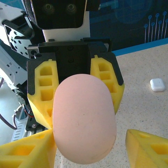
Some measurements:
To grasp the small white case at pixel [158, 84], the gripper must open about 4.7 cm.
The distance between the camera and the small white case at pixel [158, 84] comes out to 49.1 cm.
